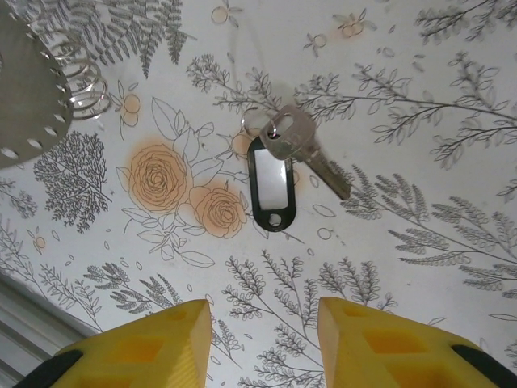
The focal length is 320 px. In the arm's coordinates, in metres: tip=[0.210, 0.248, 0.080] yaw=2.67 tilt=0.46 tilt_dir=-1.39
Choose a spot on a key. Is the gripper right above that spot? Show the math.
Key: at (305, 150)
Going straight down, the gripper lands at: (301, 253)
Gap right in the image ≈ 0.003 m
Gap up in the image ≈ 0.051 m
Image right, in the arm's axes = (cos(yaw), sin(yaw)) = (cos(2.67), sin(2.67)) = (-0.891, 0.454)
Image up, in the arm's axes = (-sin(yaw), cos(yaw)) = (-0.454, -0.891)
Move = gap right × image right + gap up × image up = 0.003 × (-0.891, 0.454) + 0.051 × (-0.454, -0.891) = (-0.026, -0.044) m
New position = tip + move = (0.210, 0.248) + (-0.026, -0.044) = (0.184, 0.204) m
Distance to move = √((-0.026)² + (-0.044)²) = 0.051 m
Lined up (within 0.02 m)? 0.051 ≥ 0.02, so no
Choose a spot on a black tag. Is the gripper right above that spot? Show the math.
Black tag: at (271, 183)
Going straight down, the gripper lands at: (301, 253)
Gap right in the image ≈ -0.015 m
Gap up in the image ≈ 0.035 m
Image right, in the arm's axes = (cos(yaw), sin(yaw)) = (cos(2.67), sin(2.67)) = (-0.891, 0.454)
Image up, in the arm's axes = (-sin(yaw), cos(yaw)) = (-0.454, -0.891)
Move = gap right × image right + gap up × image up = -0.015 × (-0.891, 0.454) + 0.035 × (-0.454, -0.891) = (-0.003, -0.038) m
New position = tip + move = (0.210, 0.248) + (-0.003, -0.038) = (0.207, 0.210) m
Distance to move = √((-0.003)² + (-0.038)²) = 0.038 m
Lined up (within 0.02 m)? 0.038 ≥ 0.02, so no
